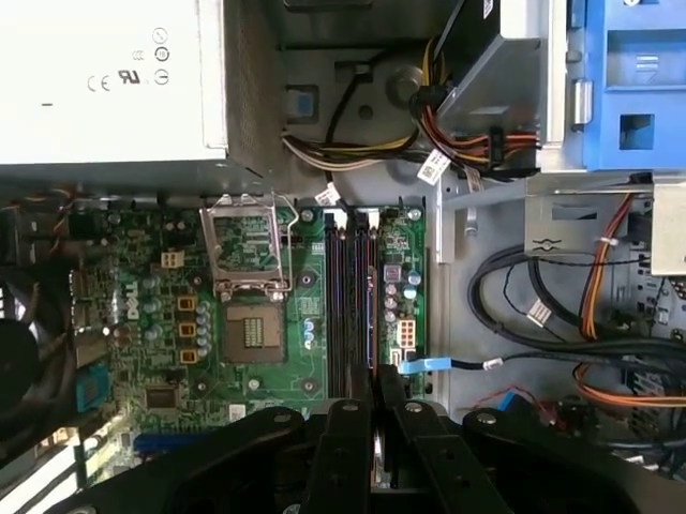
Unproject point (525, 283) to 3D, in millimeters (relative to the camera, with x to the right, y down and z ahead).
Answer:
(130, 15, 303)

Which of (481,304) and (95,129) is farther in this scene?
(481,304)

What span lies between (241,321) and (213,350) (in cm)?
3.0

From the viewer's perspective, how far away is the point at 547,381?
0.994ft

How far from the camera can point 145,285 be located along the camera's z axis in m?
0.285

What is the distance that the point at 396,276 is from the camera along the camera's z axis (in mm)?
282

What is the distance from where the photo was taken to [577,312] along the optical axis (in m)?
0.300

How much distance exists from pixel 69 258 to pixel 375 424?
0.755 feet

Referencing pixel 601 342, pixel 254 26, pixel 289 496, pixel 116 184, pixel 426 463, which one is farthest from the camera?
pixel 601 342

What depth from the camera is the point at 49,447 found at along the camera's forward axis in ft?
0.884

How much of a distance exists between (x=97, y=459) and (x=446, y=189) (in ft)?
1.027

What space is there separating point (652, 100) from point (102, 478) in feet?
1.252

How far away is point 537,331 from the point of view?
0.302 meters

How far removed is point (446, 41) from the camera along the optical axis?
0.218 metres

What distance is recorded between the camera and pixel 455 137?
0.887 feet

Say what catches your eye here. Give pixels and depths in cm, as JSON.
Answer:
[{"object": "open processor socket", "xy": [253, 327], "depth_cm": 29.1}]

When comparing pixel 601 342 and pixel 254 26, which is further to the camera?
pixel 601 342

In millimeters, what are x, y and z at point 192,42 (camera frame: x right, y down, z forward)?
(-51, -74, 141)
